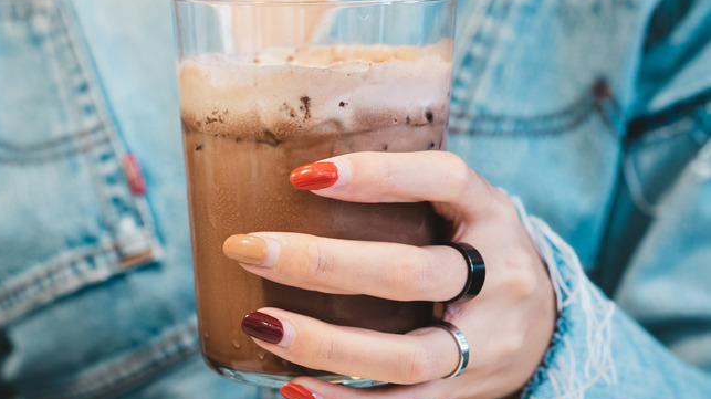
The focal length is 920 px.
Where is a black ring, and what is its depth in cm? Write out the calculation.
Position in the image: (472, 274)
Edge pixels: (469, 244), (470, 298)
Span in pixels = √((470 - 469)² + (298 - 244)²) = 54 px
True span ≈ 1.6 cm
Distance = focal length × true span / span in pixels = 920 × 1.6 / 54 = 27.3 cm
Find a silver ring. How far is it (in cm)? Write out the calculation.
Position in the image: (461, 347)
Edge pixels: (450, 323), (461, 374)
Span in pixels = √((461 - 450)² + (374 - 323)²) = 52 px
True span ≈ 1.6 cm
Distance = focal length × true span / span in pixels = 920 × 1.6 / 52 = 28.3 cm
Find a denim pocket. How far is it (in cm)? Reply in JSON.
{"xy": [30, 149], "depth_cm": 43.4}
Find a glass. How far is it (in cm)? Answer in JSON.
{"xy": [295, 118], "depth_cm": 26.4}
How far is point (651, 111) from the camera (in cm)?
42.9
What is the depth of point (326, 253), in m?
0.262
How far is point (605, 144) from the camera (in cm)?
41.9
